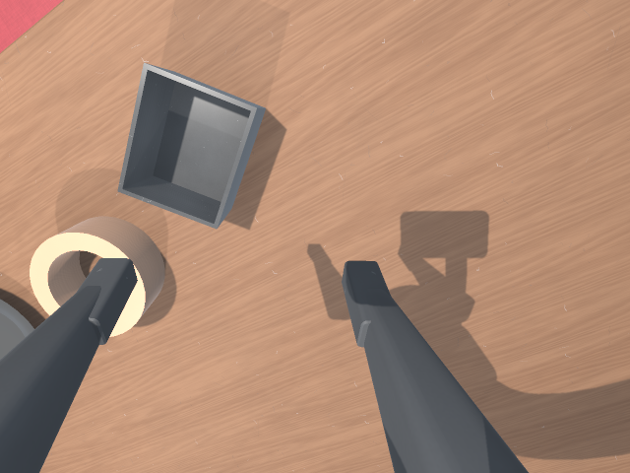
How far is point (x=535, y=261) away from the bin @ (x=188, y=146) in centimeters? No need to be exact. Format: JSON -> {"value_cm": 34}
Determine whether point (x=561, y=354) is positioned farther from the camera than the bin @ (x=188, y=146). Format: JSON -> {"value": true}
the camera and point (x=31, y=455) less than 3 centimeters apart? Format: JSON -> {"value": false}
